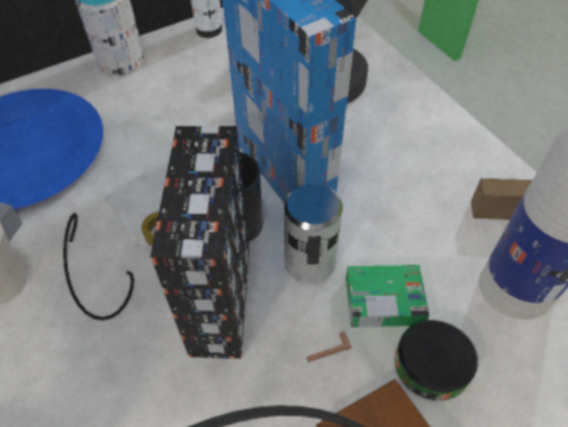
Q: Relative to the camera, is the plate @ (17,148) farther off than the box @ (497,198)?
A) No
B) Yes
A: B) Yes
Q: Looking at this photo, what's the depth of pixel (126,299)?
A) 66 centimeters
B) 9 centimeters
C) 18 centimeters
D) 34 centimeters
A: A) 66 centimeters
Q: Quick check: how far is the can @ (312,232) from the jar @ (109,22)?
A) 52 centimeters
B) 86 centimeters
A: A) 52 centimeters
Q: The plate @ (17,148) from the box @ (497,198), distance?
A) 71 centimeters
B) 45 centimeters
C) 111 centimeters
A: A) 71 centimeters
